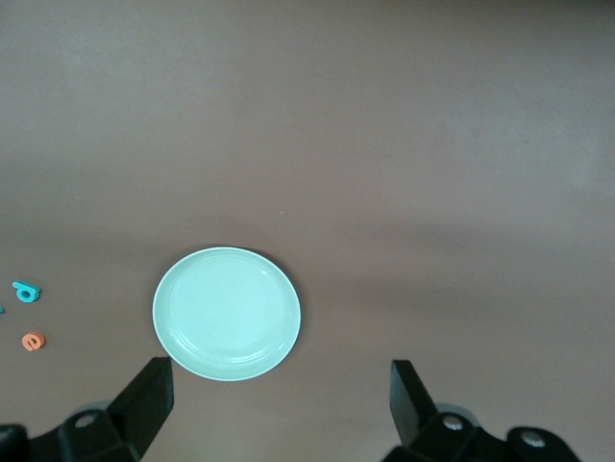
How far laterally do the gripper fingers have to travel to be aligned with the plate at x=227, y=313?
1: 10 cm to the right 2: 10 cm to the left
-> 2
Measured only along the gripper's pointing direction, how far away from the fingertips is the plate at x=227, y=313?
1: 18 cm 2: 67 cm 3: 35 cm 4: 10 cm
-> 3
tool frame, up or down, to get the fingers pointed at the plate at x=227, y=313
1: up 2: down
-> 2
